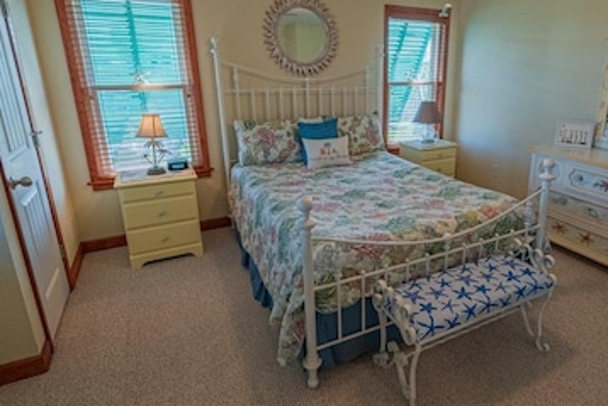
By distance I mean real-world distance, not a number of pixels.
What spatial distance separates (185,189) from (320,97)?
5.22 feet

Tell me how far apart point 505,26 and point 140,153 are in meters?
3.76

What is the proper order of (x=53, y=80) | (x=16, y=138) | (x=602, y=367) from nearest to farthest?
(x=602, y=367)
(x=16, y=138)
(x=53, y=80)

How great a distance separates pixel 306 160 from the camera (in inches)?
137

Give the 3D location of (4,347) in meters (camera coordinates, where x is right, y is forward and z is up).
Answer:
(-1.40, 2.29, -0.69)

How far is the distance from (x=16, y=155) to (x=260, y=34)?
2.09m

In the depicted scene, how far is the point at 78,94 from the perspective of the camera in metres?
3.39

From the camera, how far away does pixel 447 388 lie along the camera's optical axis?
1895 mm

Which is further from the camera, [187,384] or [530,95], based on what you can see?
[530,95]

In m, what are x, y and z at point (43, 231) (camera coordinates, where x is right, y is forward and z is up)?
(-1.50, 2.73, -0.15)

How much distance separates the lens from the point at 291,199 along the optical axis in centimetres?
259

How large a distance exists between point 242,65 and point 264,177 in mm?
1189

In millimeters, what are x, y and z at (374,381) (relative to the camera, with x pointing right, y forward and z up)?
(394, 2005, -903)

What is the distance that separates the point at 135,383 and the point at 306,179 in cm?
163

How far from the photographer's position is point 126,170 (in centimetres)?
361

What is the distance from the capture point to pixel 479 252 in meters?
2.18

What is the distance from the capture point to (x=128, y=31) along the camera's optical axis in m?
3.35

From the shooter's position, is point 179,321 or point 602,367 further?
point 179,321

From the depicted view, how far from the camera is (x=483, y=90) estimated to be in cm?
405

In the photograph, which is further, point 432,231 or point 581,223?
point 581,223

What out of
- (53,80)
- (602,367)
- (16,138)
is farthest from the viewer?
(53,80)

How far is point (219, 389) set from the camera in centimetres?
211

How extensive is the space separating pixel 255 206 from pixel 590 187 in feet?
8.34
